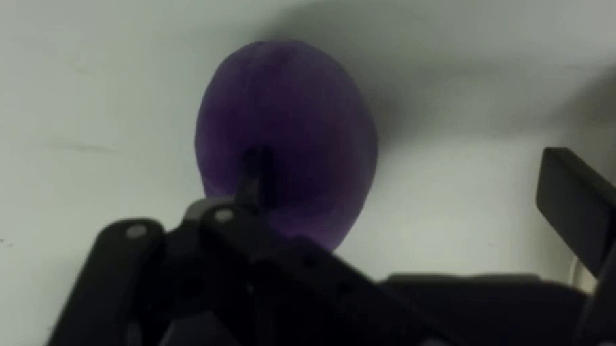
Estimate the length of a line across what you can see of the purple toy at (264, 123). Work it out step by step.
Physical size ≈ 6.7 cm
Edges: (205, 94), (373, 178)
Apparent size = √((373 − 205)² + (178 − 94)²) = 188 px
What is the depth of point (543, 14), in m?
0.189
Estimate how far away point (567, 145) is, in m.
0.199
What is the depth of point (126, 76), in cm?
22.9
